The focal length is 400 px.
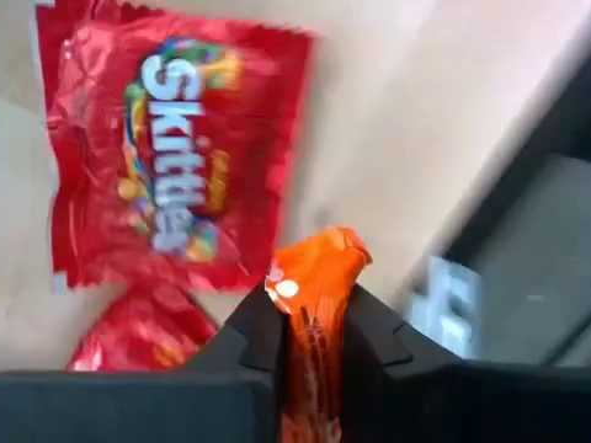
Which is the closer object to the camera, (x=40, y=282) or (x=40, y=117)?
(x=40, y=117)

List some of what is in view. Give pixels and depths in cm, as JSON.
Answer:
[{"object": "red packet", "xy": [172, 153], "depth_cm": 11.1}, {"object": "orange candy packet", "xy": [317, 309], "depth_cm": 8.2}]

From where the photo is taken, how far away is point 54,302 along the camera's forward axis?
132mm

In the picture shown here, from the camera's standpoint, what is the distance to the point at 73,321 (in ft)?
0.45

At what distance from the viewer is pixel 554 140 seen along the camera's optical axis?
0.14 m

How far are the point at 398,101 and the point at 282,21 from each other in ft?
0.14

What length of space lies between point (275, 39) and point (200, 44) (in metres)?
0.02

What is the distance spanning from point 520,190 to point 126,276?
14.1 cm

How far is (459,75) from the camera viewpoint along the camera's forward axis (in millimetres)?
127

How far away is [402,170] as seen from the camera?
0.14m

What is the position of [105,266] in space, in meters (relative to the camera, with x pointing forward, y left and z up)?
(0.119, 0.059, -0.014)

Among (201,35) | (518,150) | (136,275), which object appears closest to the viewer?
(201,35)

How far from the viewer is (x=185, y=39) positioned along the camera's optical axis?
0.334 feet

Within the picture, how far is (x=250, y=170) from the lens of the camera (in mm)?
119

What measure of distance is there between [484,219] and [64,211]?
14.4cm

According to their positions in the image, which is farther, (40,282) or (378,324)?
(40,282)

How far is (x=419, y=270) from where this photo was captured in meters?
0.16

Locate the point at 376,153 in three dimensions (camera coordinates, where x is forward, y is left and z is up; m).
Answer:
(0.133, -0.026, 0.022)
